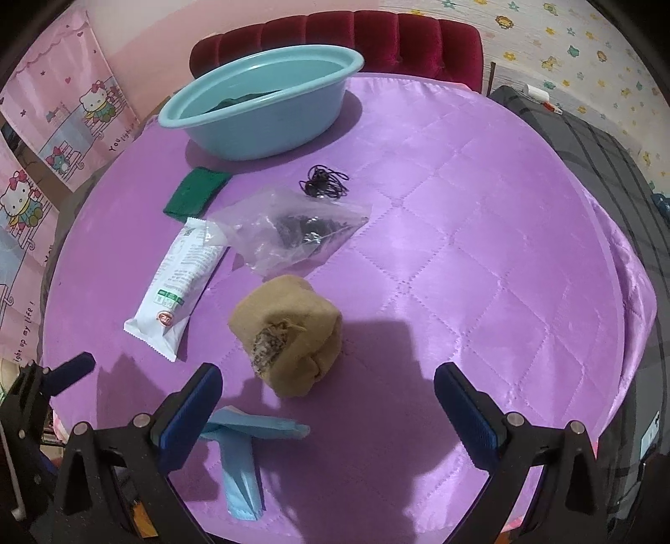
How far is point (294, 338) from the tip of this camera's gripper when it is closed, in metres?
0.025

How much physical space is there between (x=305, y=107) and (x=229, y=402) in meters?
0.276

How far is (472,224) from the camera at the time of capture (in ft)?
0.657

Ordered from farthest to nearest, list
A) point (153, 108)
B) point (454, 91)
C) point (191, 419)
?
point (153, 108)
point (454, 91)
point (191, 419)

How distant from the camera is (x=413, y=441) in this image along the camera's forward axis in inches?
5.64

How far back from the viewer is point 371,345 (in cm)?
17.4

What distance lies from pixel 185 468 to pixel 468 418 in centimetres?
21.0

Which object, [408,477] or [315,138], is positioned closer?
[408,477]

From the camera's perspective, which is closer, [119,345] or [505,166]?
[119,345]

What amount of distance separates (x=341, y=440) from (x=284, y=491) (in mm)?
59

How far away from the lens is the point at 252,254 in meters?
0.168

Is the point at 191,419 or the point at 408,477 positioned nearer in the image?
the point at 191,419

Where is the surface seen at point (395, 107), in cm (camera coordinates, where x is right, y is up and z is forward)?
(9.4, 26.5, 29.7)

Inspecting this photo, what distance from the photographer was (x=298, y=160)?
26.6cm

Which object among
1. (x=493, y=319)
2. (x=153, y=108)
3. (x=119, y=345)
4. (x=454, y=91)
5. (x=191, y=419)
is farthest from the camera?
(x=153, y=108)

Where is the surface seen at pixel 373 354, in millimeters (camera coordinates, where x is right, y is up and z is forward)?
(30, -44, 171)

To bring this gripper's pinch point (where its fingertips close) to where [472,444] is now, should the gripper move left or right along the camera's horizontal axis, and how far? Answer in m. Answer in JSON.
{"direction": "right", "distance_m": 0.048}

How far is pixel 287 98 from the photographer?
0.178m

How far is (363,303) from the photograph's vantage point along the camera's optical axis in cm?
18.7

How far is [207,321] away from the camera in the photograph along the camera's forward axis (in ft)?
0.651

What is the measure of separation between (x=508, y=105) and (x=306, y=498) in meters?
1.379

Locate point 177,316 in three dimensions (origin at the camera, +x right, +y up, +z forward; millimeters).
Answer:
(-124, -21, 182)

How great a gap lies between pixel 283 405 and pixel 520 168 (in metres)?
0.351

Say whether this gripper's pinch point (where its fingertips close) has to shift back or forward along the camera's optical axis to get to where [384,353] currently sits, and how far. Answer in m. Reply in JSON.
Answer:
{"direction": "forward", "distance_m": 0.041}

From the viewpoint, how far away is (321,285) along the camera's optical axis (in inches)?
7.79

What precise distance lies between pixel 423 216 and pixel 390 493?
0.221 meters

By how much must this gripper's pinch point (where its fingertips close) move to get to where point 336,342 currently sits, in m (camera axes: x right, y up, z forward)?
(0.003, 0.005, 0.022)
